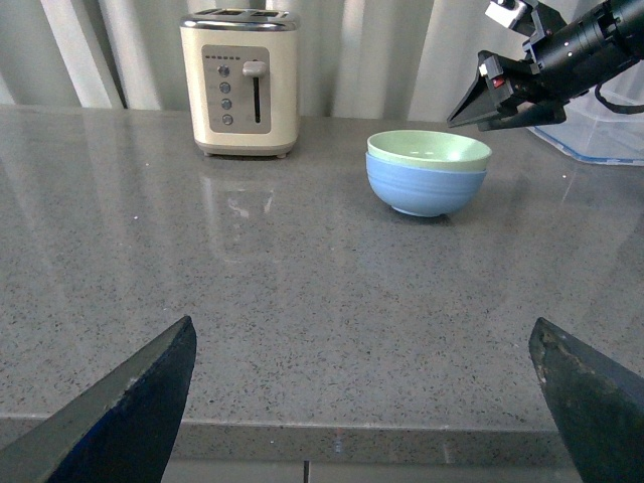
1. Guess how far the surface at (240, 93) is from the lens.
52.7 cm.
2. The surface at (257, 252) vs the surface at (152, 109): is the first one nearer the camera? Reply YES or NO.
YES.
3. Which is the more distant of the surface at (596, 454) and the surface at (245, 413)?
The surface at (245, 413).
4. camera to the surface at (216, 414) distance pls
23.9 cm.
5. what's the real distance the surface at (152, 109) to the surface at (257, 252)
58.2 cm.
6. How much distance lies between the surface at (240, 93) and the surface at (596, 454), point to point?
53.4 cm.
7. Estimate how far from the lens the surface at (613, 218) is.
47.8 cm.
